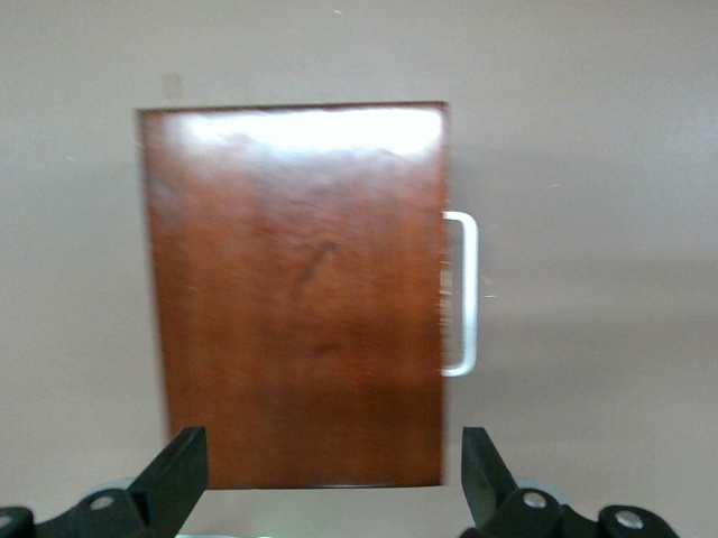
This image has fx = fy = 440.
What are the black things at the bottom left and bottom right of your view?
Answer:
My gripper's fingers.
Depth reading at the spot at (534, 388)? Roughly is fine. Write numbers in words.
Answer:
sixty centimetres
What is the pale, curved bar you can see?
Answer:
It looks like a handle.
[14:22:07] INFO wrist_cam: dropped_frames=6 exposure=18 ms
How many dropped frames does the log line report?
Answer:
The log line reports 6 dropped frames.
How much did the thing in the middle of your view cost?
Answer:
I can't tell its price from a photo.
